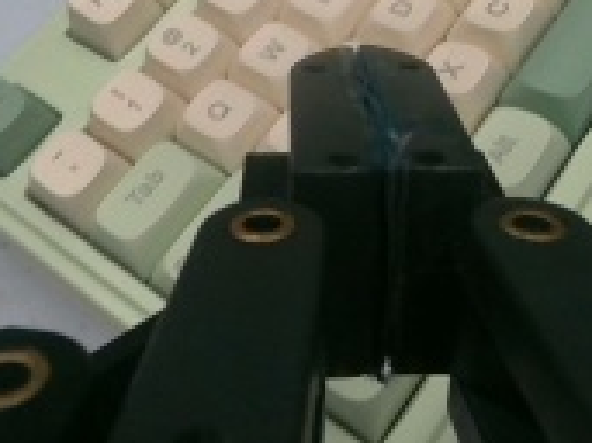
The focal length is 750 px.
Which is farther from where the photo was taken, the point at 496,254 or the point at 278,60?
the point at 278,60

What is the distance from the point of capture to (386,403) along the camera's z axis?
0.130 meters

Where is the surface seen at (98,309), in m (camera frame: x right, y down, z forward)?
(-0.041, 0.018, 0.158)

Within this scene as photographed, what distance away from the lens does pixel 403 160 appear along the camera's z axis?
0.275 feet

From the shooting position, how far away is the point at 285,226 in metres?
0.079

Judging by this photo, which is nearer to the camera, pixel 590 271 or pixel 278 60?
pixel 590 271

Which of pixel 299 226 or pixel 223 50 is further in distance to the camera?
pixel 223 50

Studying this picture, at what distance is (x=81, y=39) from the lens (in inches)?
7.28

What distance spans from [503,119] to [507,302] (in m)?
0.086

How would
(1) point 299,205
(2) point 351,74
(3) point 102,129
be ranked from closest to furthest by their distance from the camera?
1. (1) point 299,205
2. (2) point 351,74
3. (3) point 102,129

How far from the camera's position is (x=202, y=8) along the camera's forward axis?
0.176 metres

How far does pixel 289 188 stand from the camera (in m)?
0.089

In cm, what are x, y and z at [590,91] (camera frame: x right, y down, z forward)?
(5.9, -2.6, 14.7)

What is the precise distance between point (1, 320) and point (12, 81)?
59 millimetres

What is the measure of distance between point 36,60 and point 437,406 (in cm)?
12.8

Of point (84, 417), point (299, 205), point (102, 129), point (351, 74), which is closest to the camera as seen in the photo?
point (84, 417)

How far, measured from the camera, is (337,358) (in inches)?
3.55

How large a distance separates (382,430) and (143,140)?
0.258 ft

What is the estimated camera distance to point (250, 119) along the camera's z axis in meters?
0.160

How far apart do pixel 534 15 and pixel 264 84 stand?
0.197 ft

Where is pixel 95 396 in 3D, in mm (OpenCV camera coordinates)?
(-17, 14, 64)

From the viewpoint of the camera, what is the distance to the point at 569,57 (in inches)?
5.91

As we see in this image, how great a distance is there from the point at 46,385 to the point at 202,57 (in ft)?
0.385
